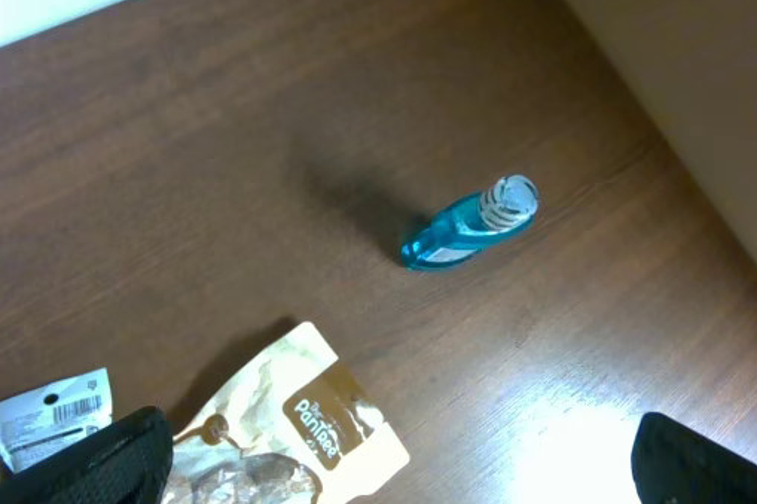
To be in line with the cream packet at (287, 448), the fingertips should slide 0.091 m to the left.
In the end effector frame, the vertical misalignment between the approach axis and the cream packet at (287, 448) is 0.225 m down.
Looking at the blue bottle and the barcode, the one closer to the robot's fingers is the blue bottle.
